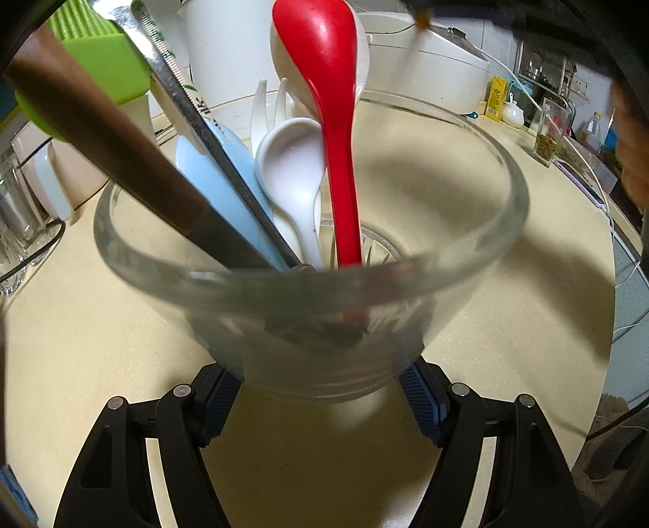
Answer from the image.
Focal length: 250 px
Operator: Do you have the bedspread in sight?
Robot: No.
Operator: Assess if the point at [354, 210] is at a larger distance from the camera than the cream countertop at [507, 345].
Robot: No.
Operator: Depth to the point at [346, 427], please. Roughly is fine.
Robot: 101 millimeters.
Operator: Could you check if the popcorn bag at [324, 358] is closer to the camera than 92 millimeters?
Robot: No popcorn bag in view.
